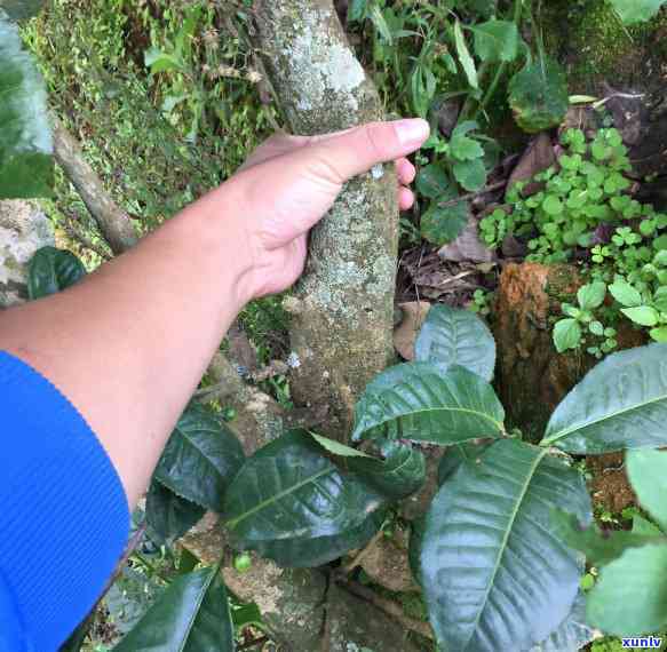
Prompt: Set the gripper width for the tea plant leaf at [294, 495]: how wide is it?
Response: About 7.1 centimetres

